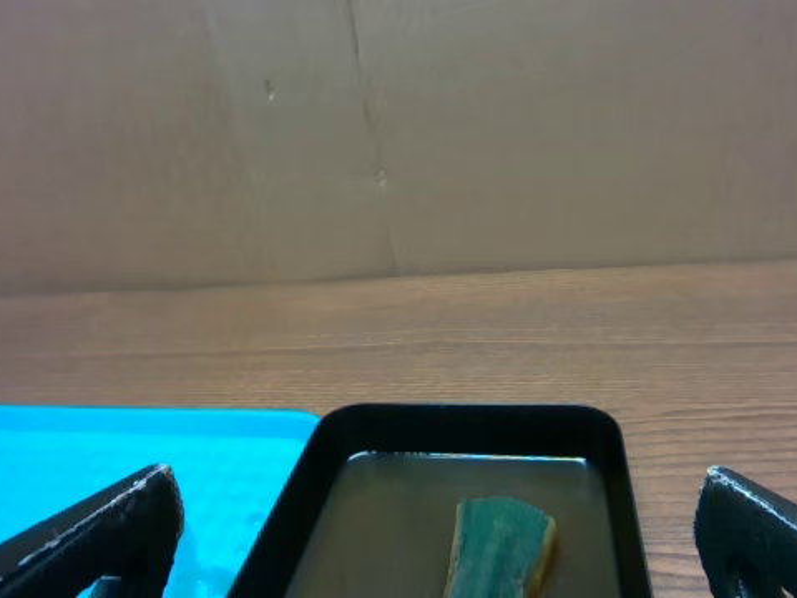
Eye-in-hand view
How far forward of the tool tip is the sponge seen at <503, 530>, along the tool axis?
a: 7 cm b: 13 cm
b
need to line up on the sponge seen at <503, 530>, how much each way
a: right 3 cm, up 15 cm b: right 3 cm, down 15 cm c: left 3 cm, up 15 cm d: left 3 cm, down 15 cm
b
